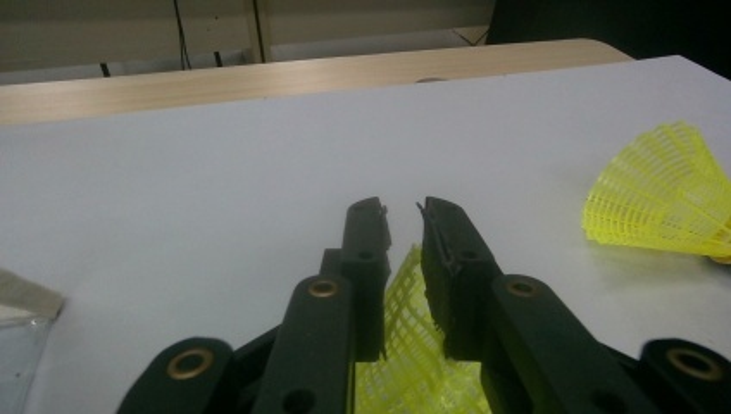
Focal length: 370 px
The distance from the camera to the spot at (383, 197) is 20.6 cm.
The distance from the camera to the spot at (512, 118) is 27.1 cm.
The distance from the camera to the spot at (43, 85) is 31.1 cm.
